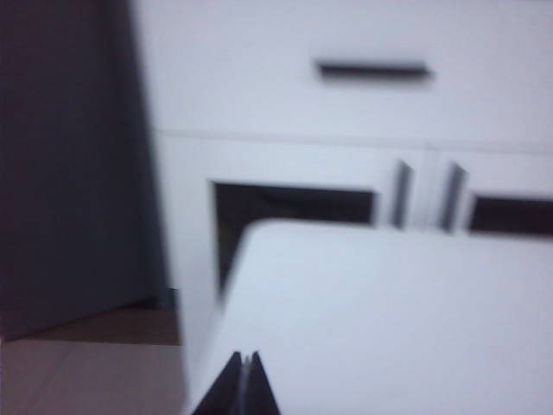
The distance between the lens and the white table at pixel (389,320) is 397 mm.
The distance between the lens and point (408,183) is 588 mm.
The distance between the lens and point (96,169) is 1275 mm.
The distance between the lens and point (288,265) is 478 mm.
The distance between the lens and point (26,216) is 1230 mm.
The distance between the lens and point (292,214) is 624 mm.
